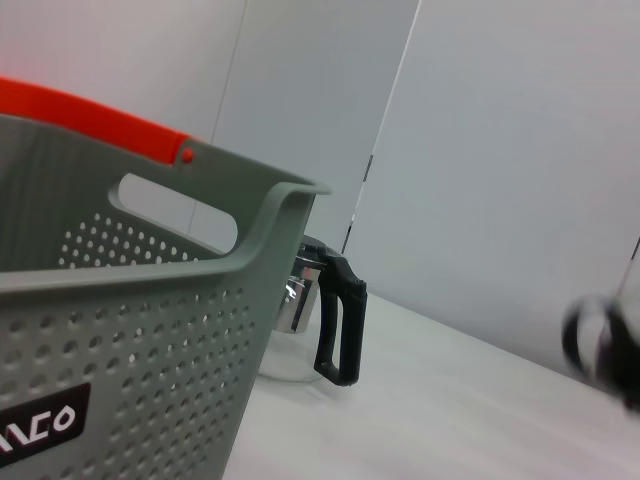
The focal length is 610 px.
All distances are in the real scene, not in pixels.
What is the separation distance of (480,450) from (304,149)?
0.422 m

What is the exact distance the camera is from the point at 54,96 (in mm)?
424

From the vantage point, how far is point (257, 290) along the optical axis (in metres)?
0.293

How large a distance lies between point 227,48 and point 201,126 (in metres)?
0.080

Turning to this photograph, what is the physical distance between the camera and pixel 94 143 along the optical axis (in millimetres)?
425

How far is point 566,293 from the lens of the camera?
0.842 meters

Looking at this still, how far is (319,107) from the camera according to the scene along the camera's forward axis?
78.1 centimetres

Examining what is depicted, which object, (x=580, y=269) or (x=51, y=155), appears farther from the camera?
(x=580, y=269)

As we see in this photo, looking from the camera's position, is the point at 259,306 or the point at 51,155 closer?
the point at 259,306

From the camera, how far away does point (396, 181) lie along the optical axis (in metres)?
0.930

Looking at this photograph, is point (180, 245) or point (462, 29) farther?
point (462, 29)

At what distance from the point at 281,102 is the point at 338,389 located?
0.334 m

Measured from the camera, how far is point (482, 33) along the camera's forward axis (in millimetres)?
858

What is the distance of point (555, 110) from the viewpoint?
83.1 centimetres

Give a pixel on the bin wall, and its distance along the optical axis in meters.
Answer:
(151, 330), 0.233 meters

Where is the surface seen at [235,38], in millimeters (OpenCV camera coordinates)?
(-75, -202, 602)

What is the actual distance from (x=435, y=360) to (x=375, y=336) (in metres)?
0.076

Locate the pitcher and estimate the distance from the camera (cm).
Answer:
(326,326), 52.7 cm

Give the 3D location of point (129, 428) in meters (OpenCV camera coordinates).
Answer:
(-0.072, 0.073, 0.243)
